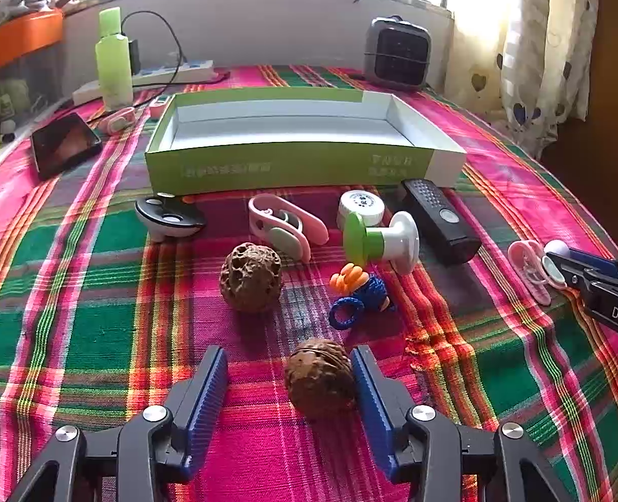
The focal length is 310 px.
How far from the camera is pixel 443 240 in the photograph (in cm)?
16.6

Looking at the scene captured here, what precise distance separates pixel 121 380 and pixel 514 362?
19.1cm

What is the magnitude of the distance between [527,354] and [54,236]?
30.6 centimetres

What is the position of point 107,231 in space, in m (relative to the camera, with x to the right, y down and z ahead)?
(-0.130, -0.015, 0.171)

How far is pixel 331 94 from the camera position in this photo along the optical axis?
1.015ft

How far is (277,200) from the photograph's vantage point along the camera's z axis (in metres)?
0.178

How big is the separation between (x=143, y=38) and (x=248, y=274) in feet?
2.235

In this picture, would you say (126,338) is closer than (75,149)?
Yes

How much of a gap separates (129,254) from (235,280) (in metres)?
0.081

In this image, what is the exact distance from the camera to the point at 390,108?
0.326m

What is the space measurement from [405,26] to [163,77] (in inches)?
16.43

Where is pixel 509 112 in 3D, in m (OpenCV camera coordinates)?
(0.458, -0.320, 0.550)

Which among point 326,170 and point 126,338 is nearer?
point 126,338

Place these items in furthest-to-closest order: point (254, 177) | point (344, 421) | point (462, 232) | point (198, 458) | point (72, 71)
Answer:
point (72, 71), point (254, 177), point (462, 232), point (344, 421), point (198, 458)

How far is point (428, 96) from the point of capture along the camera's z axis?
51.8 cm

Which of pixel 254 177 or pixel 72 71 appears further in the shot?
pixel 72 71

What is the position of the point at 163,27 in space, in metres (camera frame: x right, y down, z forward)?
(-0.298, -0.492, 0.486)

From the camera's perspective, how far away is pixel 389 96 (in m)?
0.322

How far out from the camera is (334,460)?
9.6 centimetres

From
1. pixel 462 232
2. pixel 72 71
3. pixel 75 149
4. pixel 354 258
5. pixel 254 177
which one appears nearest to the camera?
pixel 354 258

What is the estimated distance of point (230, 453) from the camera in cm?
9.4

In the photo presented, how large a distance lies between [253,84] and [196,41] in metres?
0.278

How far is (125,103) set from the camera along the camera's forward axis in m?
0.349
